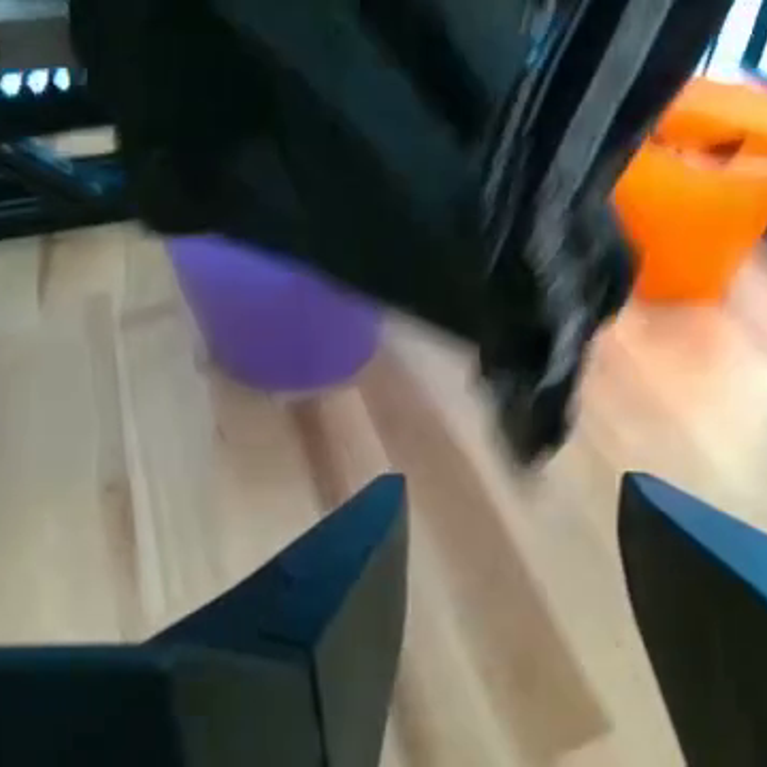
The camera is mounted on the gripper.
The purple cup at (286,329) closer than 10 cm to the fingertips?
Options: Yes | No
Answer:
No
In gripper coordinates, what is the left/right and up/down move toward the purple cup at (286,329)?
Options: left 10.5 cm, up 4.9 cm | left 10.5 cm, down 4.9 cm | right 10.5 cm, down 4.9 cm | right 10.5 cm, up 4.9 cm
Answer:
left 10.5 cm, down 4.9 cm
